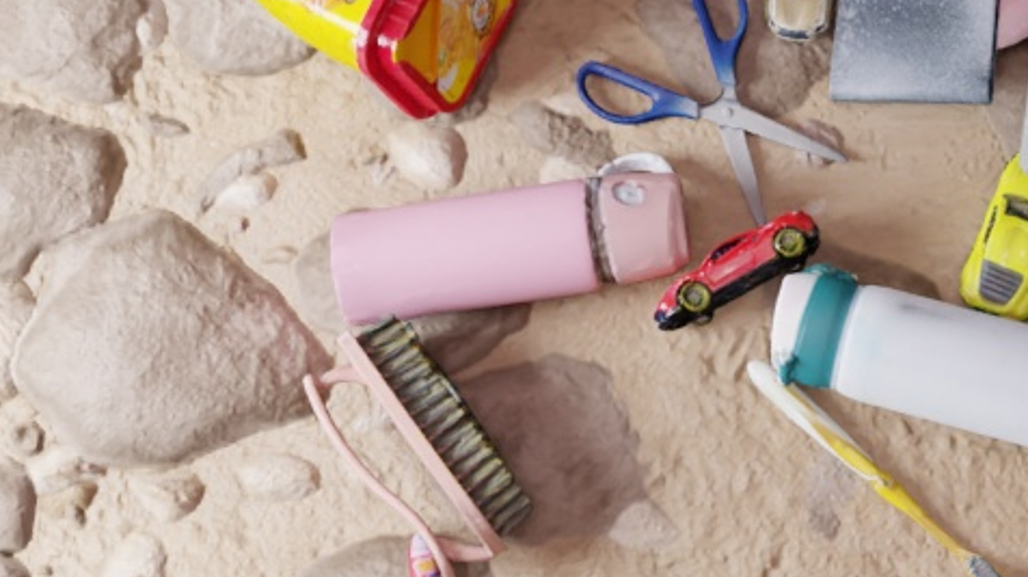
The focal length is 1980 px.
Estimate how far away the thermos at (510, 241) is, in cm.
113.1
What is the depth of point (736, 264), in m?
1.103
